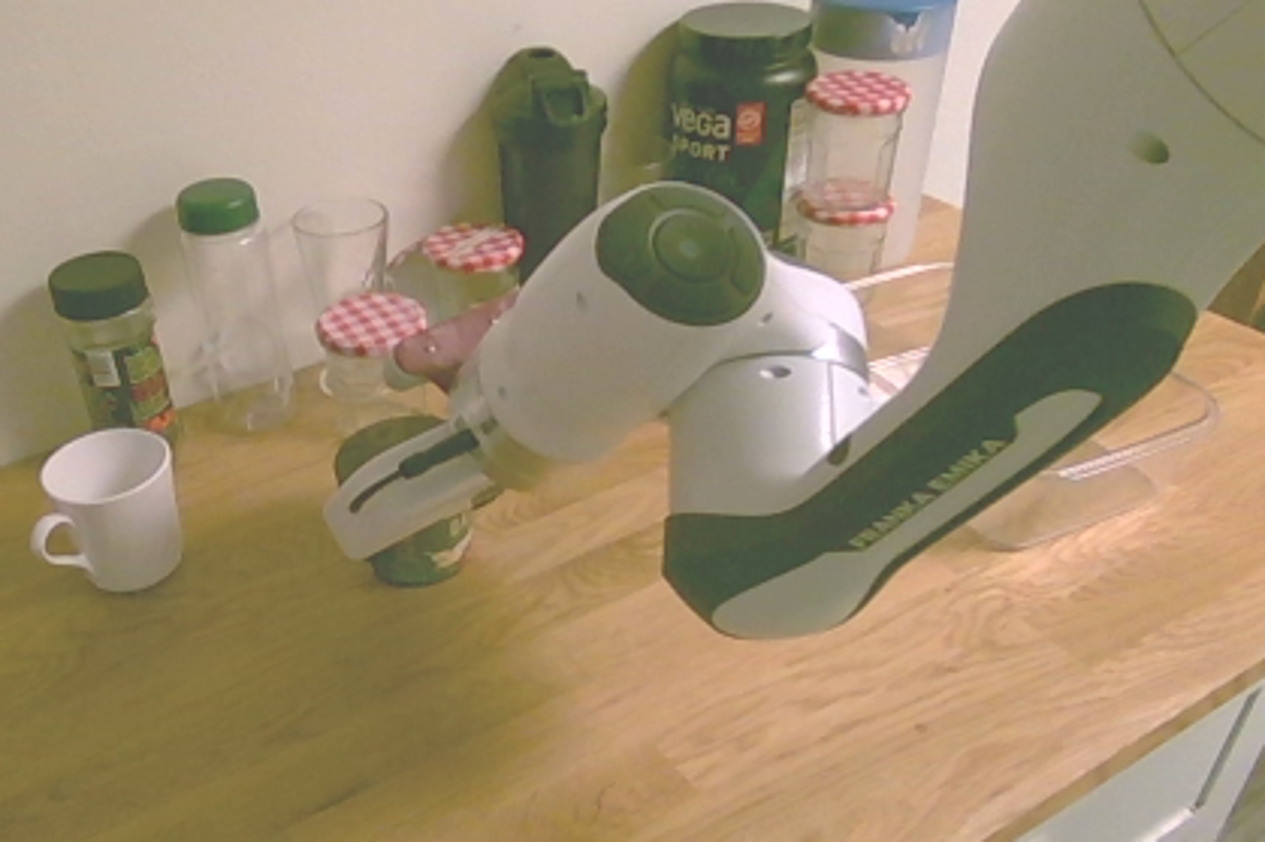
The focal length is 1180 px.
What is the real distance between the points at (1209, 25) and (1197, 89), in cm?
1.5
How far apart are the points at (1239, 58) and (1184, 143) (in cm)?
2.3
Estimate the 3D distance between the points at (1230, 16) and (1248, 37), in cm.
0.7
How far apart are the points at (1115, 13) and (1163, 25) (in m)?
0.01
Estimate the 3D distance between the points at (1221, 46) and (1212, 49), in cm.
0.2
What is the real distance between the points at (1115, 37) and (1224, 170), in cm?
4.4
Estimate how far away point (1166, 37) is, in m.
0.29
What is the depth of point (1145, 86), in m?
0.30
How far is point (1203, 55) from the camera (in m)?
0.29
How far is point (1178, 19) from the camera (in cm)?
29.0
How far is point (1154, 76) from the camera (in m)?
0.30
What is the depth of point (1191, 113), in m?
0.30
